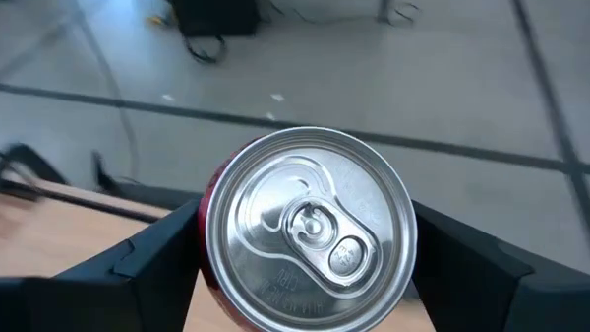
Query: Report the depth value at the cola can.
Result: About 8.4 centimetres from the camera.
